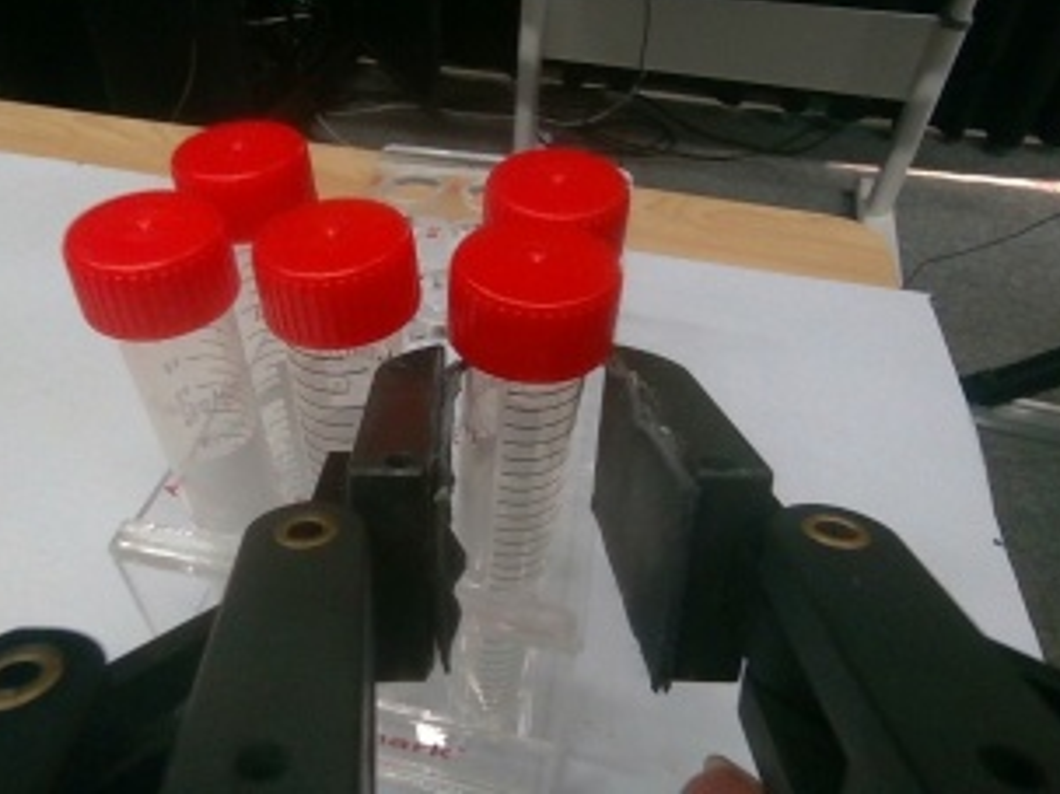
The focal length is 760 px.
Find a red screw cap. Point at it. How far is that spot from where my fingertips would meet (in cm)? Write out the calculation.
Where the fingertips would meet: at (510, 417), depth ≈ 11.2 cm
Red screw cap: at (536, 278), depth ≈ 7.6 cm
Forward = object depth − fingertip depth = 7.6 − 11.2 = -3.6 cm
Right of the fingertips ≈ 0.0 cm
Down from the fingertips ≈ -1.6 cm
Total distance = √(forward² + right² + down²) = √((-3.6)² + 0.0² + (-1.6)²) = 3.9 cm
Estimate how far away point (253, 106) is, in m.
1.64
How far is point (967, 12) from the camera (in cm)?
126.0
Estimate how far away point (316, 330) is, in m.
0.09
